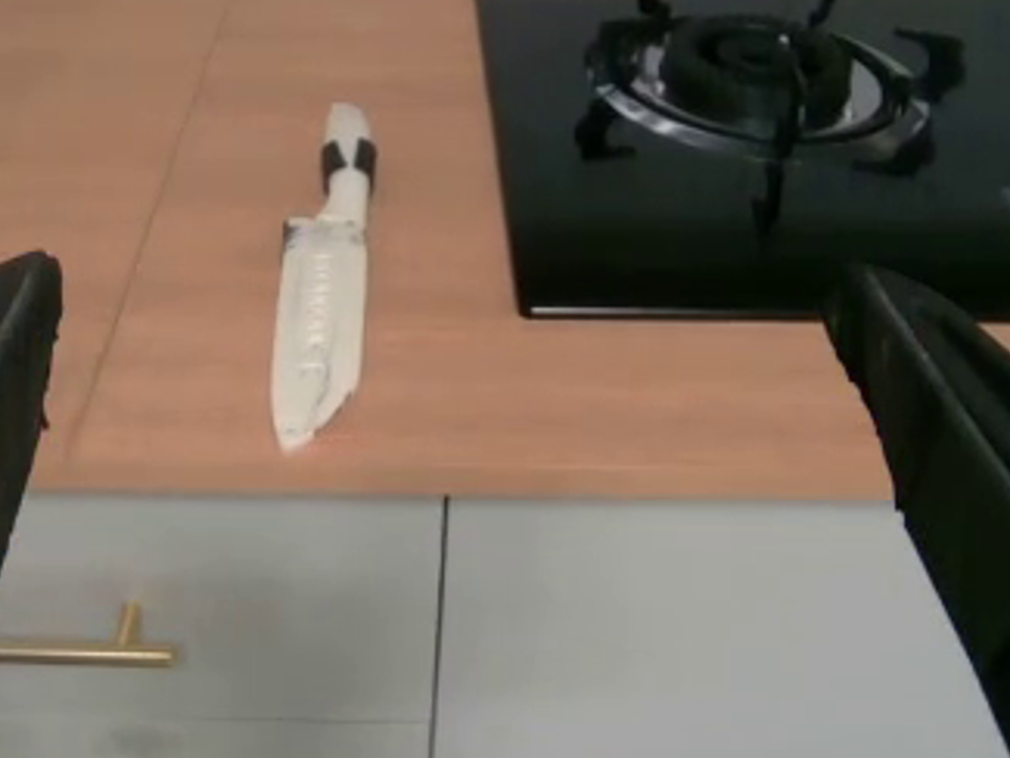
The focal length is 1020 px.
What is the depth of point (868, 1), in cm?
72.9
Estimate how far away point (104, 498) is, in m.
0.439
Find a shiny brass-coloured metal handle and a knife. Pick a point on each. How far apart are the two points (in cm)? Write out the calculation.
Shiny brass-coloured metal handle: at (60, 653), depth ≈ 49.9 cm
Knife: at (324, 271), depth ≈ 48.5 cm
Offset in the image plane ≈ 22.9 cm
Depth offset = 49.9 − 48.5 = 1.4 cm
Total distance = √(offset in the image plane² + depth offset²) = √(22.9² + 1.4²) = 22.9 cm
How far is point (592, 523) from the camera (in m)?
0.435
